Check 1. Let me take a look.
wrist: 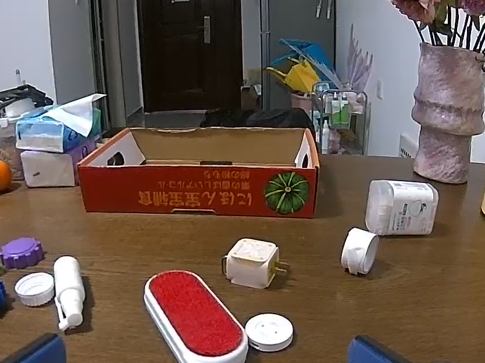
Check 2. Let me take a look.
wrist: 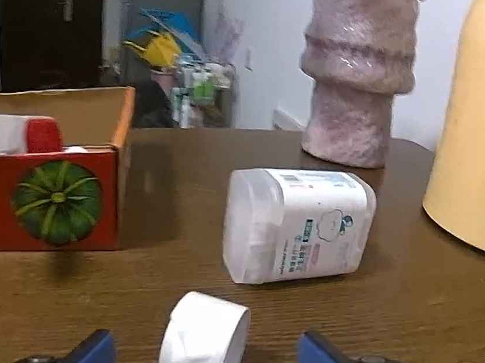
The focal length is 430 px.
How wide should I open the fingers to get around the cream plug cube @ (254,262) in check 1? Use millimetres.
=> My estimate is 48 mm.
